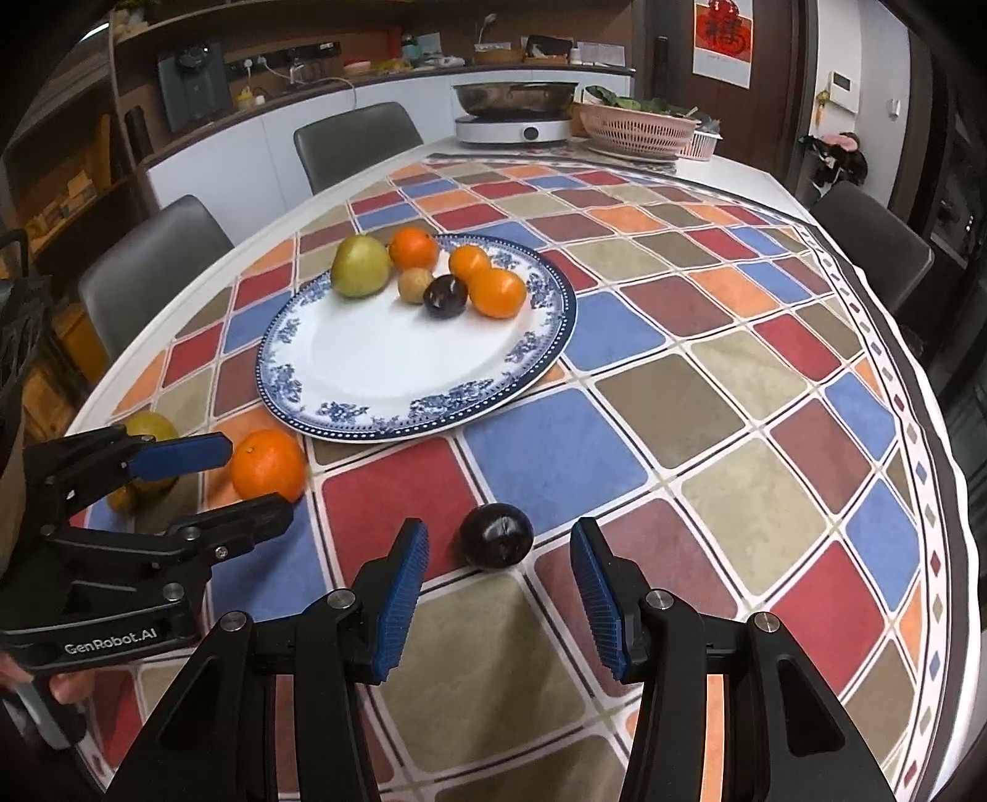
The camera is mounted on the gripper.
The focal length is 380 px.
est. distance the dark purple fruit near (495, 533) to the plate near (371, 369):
13.2 cm
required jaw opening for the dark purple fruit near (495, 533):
2.7 cm
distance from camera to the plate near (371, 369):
21.5 cm
